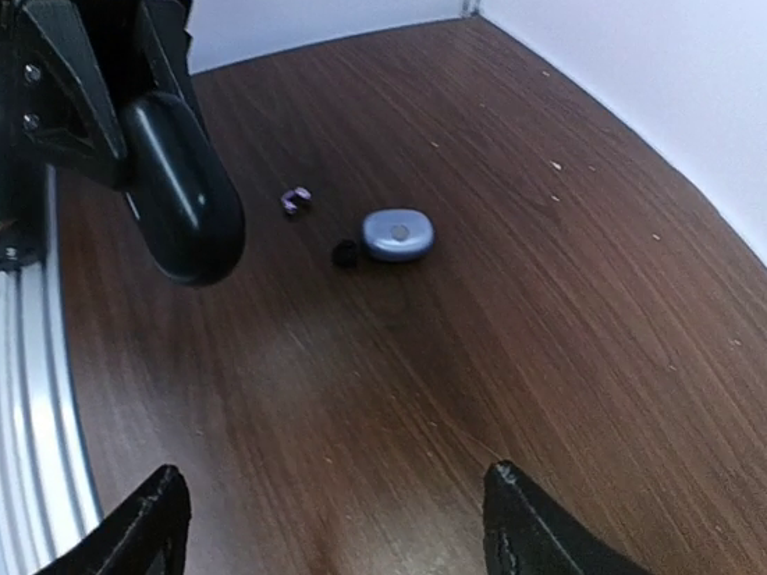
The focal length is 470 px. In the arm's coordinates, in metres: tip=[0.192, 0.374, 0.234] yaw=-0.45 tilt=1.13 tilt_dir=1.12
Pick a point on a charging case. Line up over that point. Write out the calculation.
Charging case: pixel (398, 234)
Going straight down, the gripper lands at: (340, 553)
Offset right in the image: about 0.054 m
Offset up in the image: about 0.243 m
Image right, in the arm's axes = (cos(yaw), sin(yaw)) = (cos(-0.45), sin(-0.45)) = (0.900, -0.435)
Image up, in the arm's axes = (-sin(yaw), cos(yaw)) = (0.435, 0.900)
Move = offset right * image right + offset up * image up = 0.054 * (0.900, -0.435) + 0.243 * (0.435, 0.900) = (0.154, 0.195) m
Target = tip + move = (0.192, 0.374) + (0.154, 0.195) = (0.346, 0.569) m
Length of the move = sqrt(0.154^2 + 0.195^2) = 0.248 m
Lined up already (within 0.02 m)? 0.248 >= 0.02, so no
